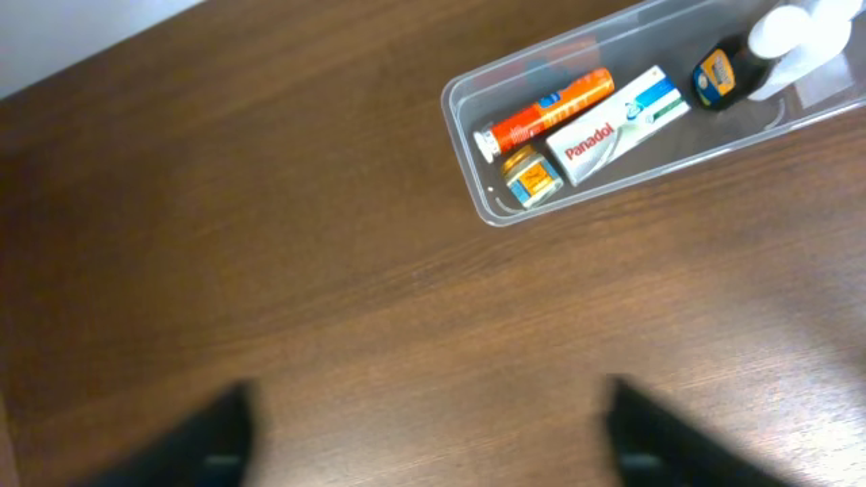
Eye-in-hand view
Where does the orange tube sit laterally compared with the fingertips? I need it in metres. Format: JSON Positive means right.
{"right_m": 0.13}
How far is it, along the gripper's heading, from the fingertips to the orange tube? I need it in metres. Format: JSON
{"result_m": 0.37}
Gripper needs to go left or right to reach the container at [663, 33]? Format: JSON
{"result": "right"}
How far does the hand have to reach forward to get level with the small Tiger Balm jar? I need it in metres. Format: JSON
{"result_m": 0.33}
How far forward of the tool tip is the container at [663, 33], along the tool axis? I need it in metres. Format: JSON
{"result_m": 0.38}
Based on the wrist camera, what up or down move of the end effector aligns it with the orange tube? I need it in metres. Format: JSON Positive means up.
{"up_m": 0.01}
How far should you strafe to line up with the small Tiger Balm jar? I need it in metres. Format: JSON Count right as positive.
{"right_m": 0.10}
